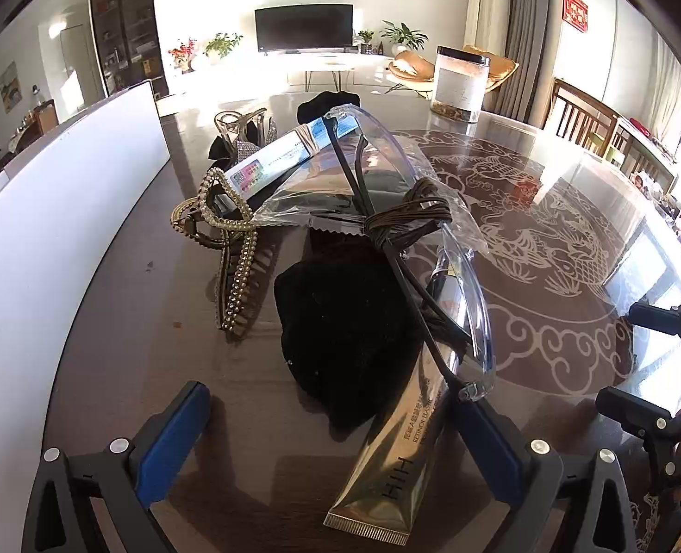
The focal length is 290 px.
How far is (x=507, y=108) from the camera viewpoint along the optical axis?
6.581ft

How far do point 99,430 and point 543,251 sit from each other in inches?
12.38

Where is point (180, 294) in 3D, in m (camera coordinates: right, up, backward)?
(-0.093, -0.009, -0.147)

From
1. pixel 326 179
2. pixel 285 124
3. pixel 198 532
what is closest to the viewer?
pixel 198 532

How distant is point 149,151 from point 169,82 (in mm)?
3077

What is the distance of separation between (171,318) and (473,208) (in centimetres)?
22.8

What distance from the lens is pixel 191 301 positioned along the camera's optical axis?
0.471 ft

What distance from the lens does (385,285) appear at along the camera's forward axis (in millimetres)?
94

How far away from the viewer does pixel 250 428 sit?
0.10m

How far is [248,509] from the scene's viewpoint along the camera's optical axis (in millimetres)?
80

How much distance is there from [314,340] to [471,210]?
0.588ft

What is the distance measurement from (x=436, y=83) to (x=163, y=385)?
0.51 m

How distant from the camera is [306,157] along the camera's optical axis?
0.621 feet

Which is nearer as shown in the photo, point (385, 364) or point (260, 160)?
point (385, 364)

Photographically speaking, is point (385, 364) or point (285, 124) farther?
point (285, 124)

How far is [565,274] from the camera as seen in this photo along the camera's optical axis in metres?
0.17

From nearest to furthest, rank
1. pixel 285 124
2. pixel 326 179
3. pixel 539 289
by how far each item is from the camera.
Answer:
pixel 326 179, pixel 539 289, pixel 285 124

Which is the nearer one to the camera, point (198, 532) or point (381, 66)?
point (198, 532)

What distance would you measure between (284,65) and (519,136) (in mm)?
2606

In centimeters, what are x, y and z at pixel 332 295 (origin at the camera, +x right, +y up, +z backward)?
(-0.3, -0.6, -9.4)

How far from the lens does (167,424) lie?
0.07 meters

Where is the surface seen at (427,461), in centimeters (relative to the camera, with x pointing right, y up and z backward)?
(3.4, -6.8, -8.7)

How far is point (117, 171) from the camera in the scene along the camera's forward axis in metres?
0.18
